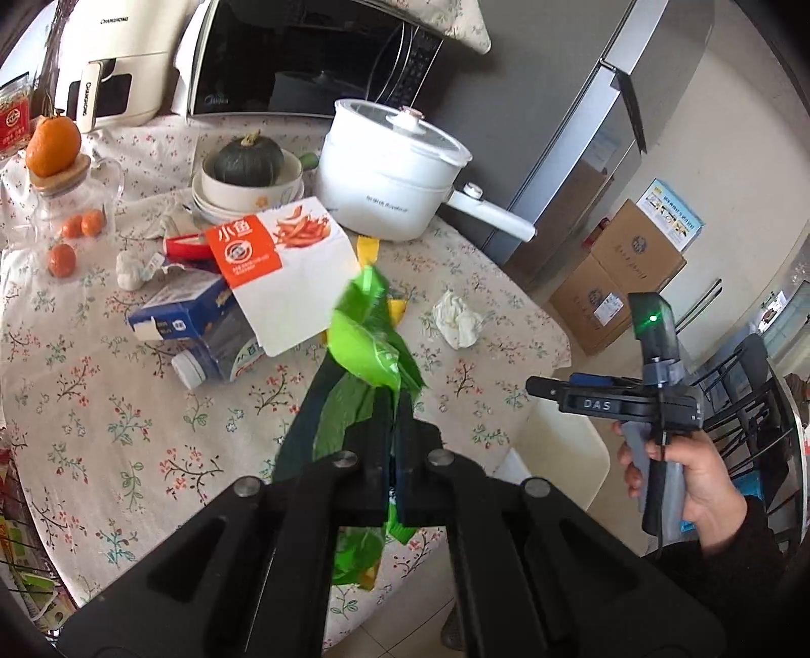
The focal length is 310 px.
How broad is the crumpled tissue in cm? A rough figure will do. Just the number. 5
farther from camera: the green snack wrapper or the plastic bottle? plastic bottle
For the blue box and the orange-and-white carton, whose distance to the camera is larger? orange-and-white carton
